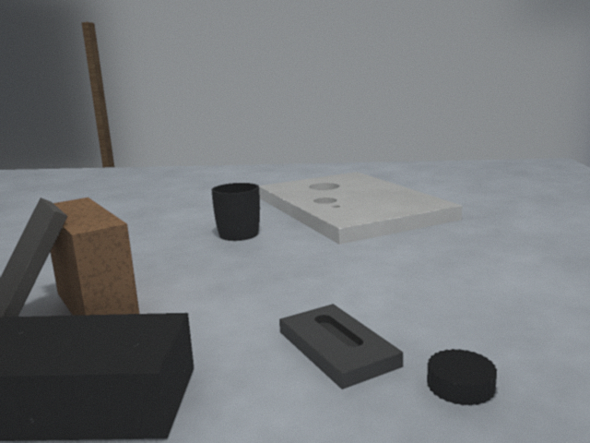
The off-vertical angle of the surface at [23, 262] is 33 degrees.
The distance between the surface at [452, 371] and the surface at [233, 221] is 0.29 meters.
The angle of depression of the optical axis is 17 degrees.
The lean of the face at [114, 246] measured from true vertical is 0 degrees.
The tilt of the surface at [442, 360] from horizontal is 0 degrees.
